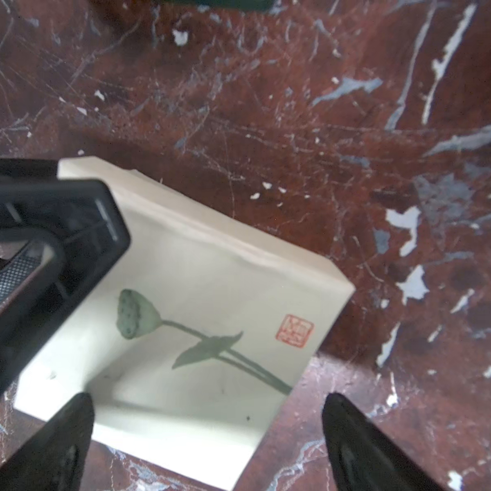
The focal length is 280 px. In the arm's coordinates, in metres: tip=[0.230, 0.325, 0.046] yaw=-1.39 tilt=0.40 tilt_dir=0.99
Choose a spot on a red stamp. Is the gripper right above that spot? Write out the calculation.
Red stamp: at (294, 331)
Where the gripper would land: (207, 404)
Error right in the image: about 0.027 m
Error up in the image: about 0.030 m
Image right, in the arm's axes = (cos(yaw), sin(yaw)) = (cos(-1.39), sin(-1.39)) = (0.180, -0.984)
Image up, in the arm's axes = (-sin(yaw), cos(yaw)) = (0.984, 0.180)
Move = error right * image right + error up * image up = 0.027 * (0.180, -0.984) + 0.030 * (0.984, 0.180) = (0.034, -0.021) m
Goal = tip + move = (0.230, 0.325) + (0.034, -0.021) = (0.264, 0.304) m
Distance to move = sqrt(0.034^2 + (-0.021)^2) = 0.040 m
Lined up (within 0.02 m)? 0.040 >= 0.02, so no
